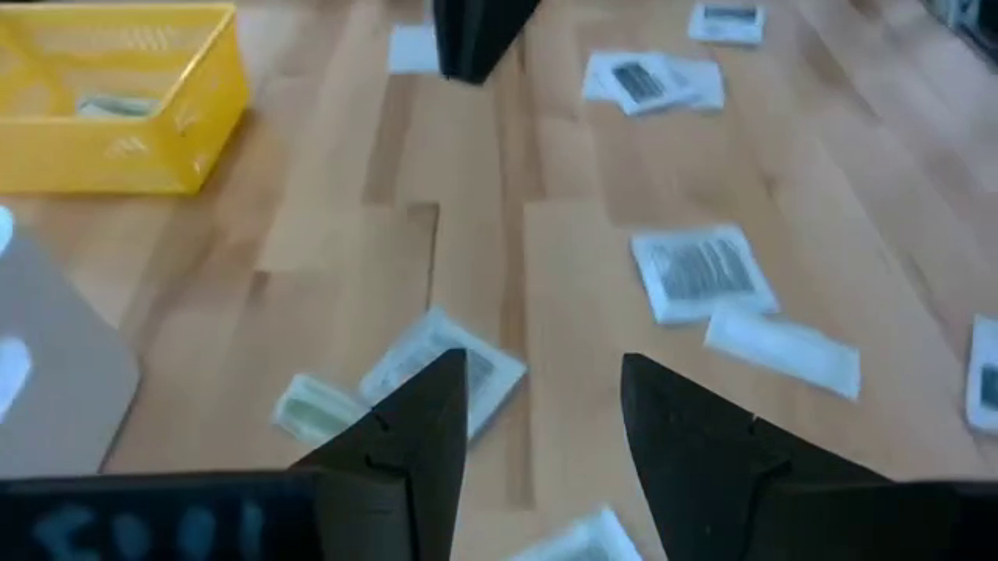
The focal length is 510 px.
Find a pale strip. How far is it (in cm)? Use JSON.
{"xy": [317, 409], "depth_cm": 20.0}
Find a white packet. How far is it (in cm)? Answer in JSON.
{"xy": [424, 346], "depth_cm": 21.5}
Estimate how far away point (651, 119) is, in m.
0.308
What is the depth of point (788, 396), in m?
0.198
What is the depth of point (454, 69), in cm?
21.3
